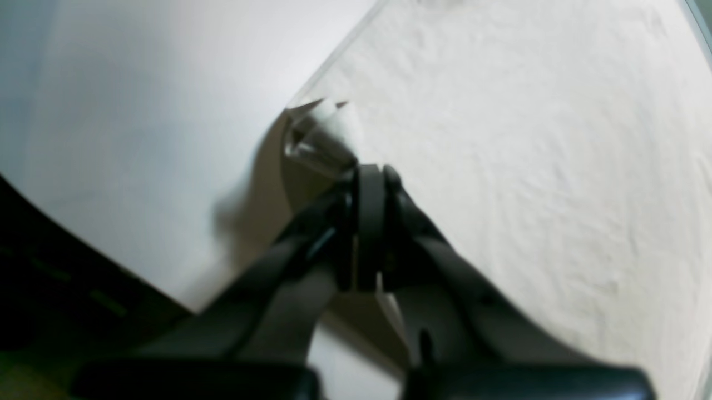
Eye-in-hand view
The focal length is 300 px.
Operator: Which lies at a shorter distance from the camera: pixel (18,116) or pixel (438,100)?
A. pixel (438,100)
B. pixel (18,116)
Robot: B
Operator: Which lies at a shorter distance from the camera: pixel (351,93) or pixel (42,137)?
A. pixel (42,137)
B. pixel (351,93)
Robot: A
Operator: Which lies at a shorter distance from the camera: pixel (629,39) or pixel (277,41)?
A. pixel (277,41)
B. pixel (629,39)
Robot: A
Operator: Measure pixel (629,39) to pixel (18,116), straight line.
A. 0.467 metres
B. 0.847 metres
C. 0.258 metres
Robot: A
